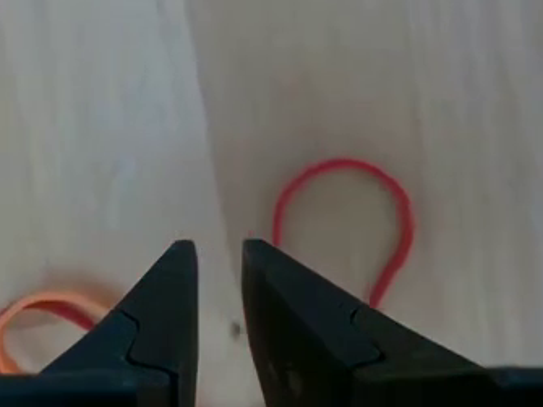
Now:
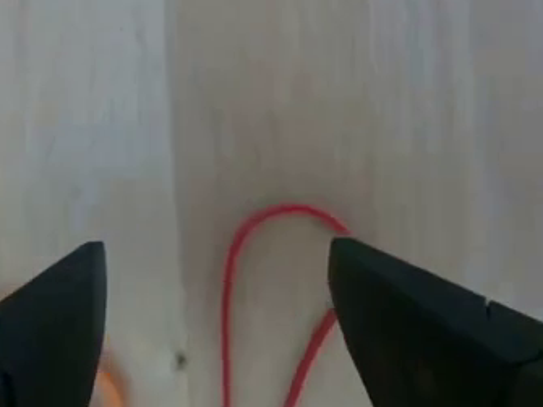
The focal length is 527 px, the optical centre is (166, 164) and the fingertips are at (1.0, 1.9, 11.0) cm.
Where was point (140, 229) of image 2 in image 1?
[179, 202]
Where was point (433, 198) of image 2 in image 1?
[486, 137]
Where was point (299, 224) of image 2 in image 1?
[344, 177]
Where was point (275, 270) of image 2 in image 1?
[325, 225]
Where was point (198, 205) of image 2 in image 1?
[237, 169]
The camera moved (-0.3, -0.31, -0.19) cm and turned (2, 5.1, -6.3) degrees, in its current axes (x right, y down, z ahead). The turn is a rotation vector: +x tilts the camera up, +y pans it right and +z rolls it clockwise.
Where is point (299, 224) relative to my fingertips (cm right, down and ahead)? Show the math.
In image 1: (344, 177)
Lens distortion: small, but the point shifts too little to triangulate reliably
Depth by eye ≈ 13.4 cm
Right of the camera = (x - centre x) * depth / focal length = (299 - 166) * 13.4 / 527 = 3.4 cm
Down from the camera = (y - centre y) * depth / focal length = (224 - 164) * 13.4 / 527 = 1.5 cm
From the fingertips = (right, down, depth) - fingertips = (3.4, 1.5, 13.4) - (1.0, 1.9, 11.0) = (2.4, -0.4, 2.4) cm
Between the fingers? no
